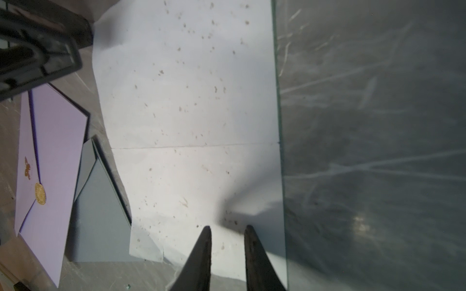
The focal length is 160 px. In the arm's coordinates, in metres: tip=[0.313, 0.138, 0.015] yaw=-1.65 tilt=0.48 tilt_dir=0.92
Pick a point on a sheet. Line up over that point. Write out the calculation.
Sheet: pixel (194, 116)
Going straight down, the gripper lands at: (233, 226)
Offset right in the picture ~ -0.025 m
Offset up in the picture ~ 0.063 m
Picture right, in the arm's axes = (cos(yaw), sin(yaw)) = (cos(-1.65), sin(-1.65)) = (-0.079, -0.997)
Picture up, in the arm's axes = (-sin(yaw), cos(yaw)) = (0.997, -0.079)
Move = offset right * picture right + offset up * picture up = -0.025 * (-0.079, -0.997) + 0.063 * (0.997, -0.079) = (0.065, 0.020) m
Target = tip + move = (0.313, 0.138) + (0.065, 0.020) = (0.378, 0.158) m
Length of the move = sqrt(0.065**2 + 0.020**2) = 0.068 m
Lined up already (within 0.02 m)? 0.068 >= 0.02, so no
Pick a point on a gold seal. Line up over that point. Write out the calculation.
Gold seal: pixel (40, 193)
Going straight down, the gripper lands at: (233, 226)
Offset right in the picture ~ -0.228 m
Offset up in the picture ~ -0.023 m (measured in the arm's xy plane; from this camera angle, the point appears above the landing spot)
Picture right, in the arm's axes = (cos(yaw), sin(yaw)) = (cos(-1.65), sin(-1.65)) = (-0.079, -0.997)
Picture up, in the arm's axes = (-sin(yaw), cos(yaw)) = (0.997, -0.079)
Move = offset right * picture right + offset up * picture up = -0.228 * (-0.079, -0.997) + (-0.023) * (0.997, -0.079) = (-0.005, 0.229) m
Target = tip + move = (0.313, 0.138) + (-0.005, 0.229) = (0.308, 0.367) m
Length of the move = sqrt((-0.005)**2 + 0.229**2) = 0.229 m
Lined up already (within 0.02 m)? 0.229 >= 0.02, so no
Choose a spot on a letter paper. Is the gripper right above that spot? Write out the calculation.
Letter paper: pixel (191, 100)
Going straight down, the gripper lands at: (233, 226)
Offset right in the picture ~ -0.027 m
Offset up in the picture ~ 0.072 m
Picture right, in the arm's axes = (cos(yaw), sin(yaw)) = (cos(-1.65), sin(-1.65)) = (-0.079, -0.997)
Picture up, in the arm's axes = (-sin(yaw), cos(yaw)) = (0.997, -0.079)
Move = offset right * picture right + offset up * picture up = -0.027 * (-0.079, -0.997) + 0.072 * (0.997, -0.079) = (0.074, 0.021) m
Target = tip + move = (0.313, 0.138) + (0.074, 0.021) = (0.387, 0.159) m
Length of the move = sqrt(0.074**2 + 0.021**2) = 0.077 m
Lined up (within 0.02 m)? 0.077 >= 0.02, so no
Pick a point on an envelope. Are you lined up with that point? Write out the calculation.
Envelope: pixel (52, 141)
Going straight down, the gripper lands at: (233, 226)
Offset right in the picture ~ -0.193 m
Offset up in the picture ~ 0.035 m
Picture right, in the arm's axes = (cos(yaw), sin(yaw)) = (cos(-1.65), sin(-1.65)) = (-0.079, -0.997)
Picture up, in the arm's axes = (-sin(yaw), cos(yaw)) = (0.997, -0.079)
Move = offset right * picture right + offset up * picture up = -0.193 * (-0.079, -0.997) + 0.035 * (0.997, -0.079) = (0.050, 0.190) m
Target = tip + move = (0.313, 0.138) + (0.050, 0.190) = (0.363, 0.328) m
Length of the move = sqrt(0.050**2 + 0.190**2) = 0.196 m
Lined up (within 0.02 m)? 0.196 >= 0.02, so no
